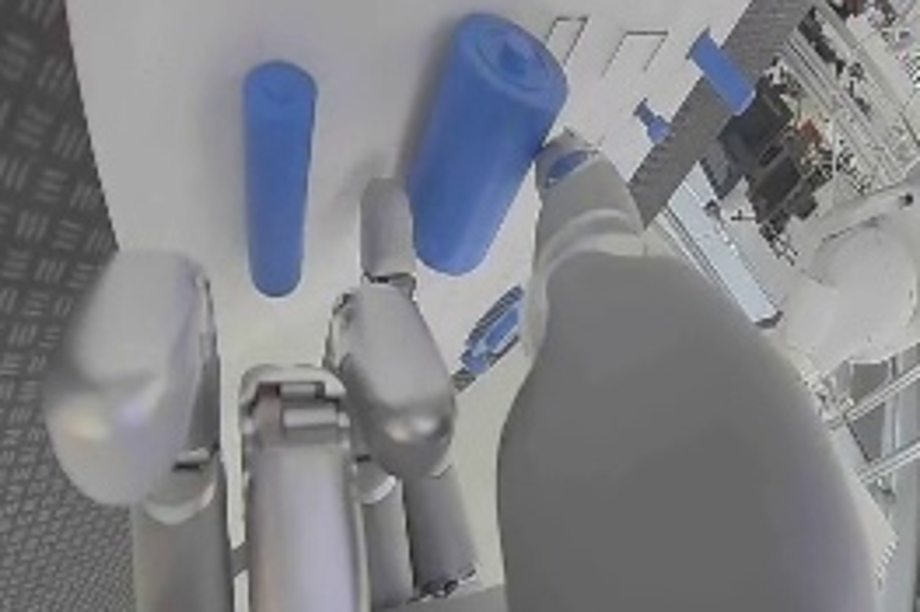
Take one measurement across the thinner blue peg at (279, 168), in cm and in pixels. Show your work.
Actual size ≈ 5.0 cm
Edge pixels: (279, 61), (279, 295)
Size in pixels = 295 - 61 = 234 px
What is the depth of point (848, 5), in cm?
217.4
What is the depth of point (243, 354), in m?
0.142
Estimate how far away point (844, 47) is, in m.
2.222
